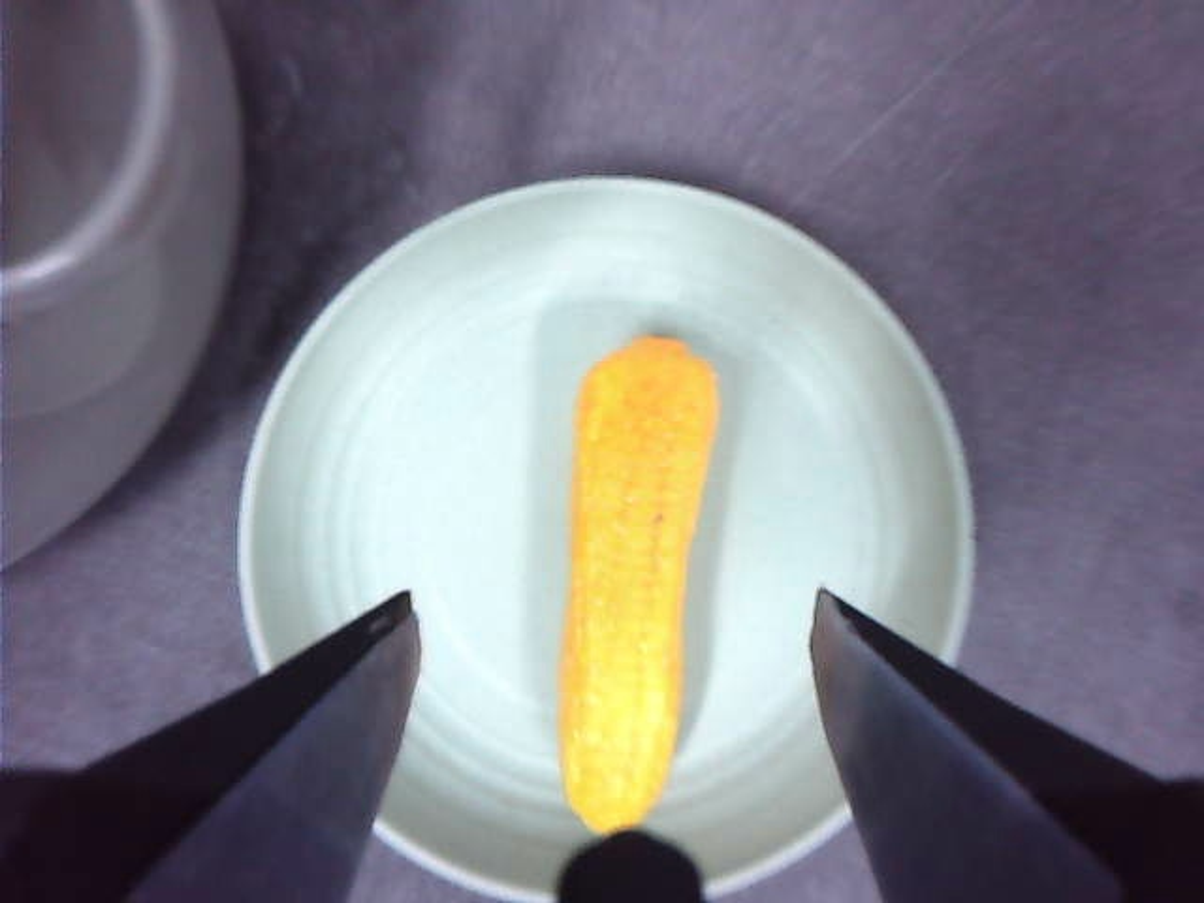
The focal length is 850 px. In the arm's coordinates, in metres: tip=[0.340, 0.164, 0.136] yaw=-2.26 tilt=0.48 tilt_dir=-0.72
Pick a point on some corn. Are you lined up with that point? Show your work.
Corn: at (638, 567)
Going straight down, the gripper lands at: (607, 585)
Offset right in the image ~ 0.008 m
Offset up in the image ~ 0.005 m
Image right, in the arm's axes = (cos(yaw), sin(yaw)) = (cos(-2.26), sin(-2.26)) = (-0.636, -0.772)
Image up, in the arm's axes = (-sin(yaw), cos(yaw)) = (0.772, -0.636)
Move = offset right * image right + offset up * image up = 0.008 * (-0.636, -0.772) + 0.005 * (0.772, -0.636) = (-0.001, -0.009) m
New position = tip + move = (0.340, 0.164) + (-0.001, -0.009) = (0.339, 0.155) m
Distance to move = sqrt((-0.001)**2 + (-0.009)**2) = 0.009 m
Lined up (within 0.02 m)? 0.009 < 0.02, so yes
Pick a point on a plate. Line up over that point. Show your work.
Plate: at (379, 454)
Going straight down, the gripper lands at: (607, 585)
Offset right in the image ~ -0.069 m
Offset up in the image ~ 0.036 m
Image right, in the arm's axes = (cos(yaw), sin(yaw)) = (cos(-2.26), sin(-2.26)) = (-0.636, -0.772)
Image up, in the arm's axes = (-sin(yaw), cos(yaw)) = (0.772, -0.636)
Move = offset right * image right + offset up * image up = -0.069 * (-0.636, -0.772) + 0.036 * (0.772, -0.636) = (0.072, 0.030) m
New position = tip + move = (0.340, 0.164) + (0.072, 0.030) = (0.412, 0.194) m
Distance to move = sqrt(0.072**2 + 0.030**2) = 0.078 m
Lined up before moving (within 0.02 m)? 0.078 >= 0.02, so no
